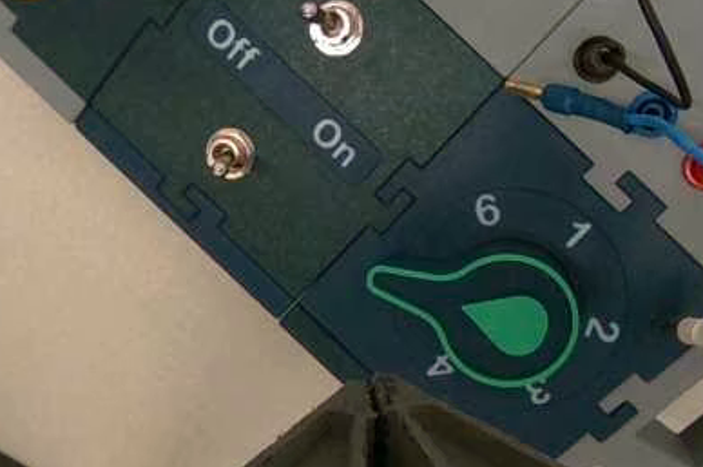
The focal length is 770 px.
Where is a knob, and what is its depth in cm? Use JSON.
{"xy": [495, 314], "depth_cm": 23.5}
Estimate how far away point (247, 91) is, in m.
0.26
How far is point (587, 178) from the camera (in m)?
0.24
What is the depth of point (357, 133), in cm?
25.3
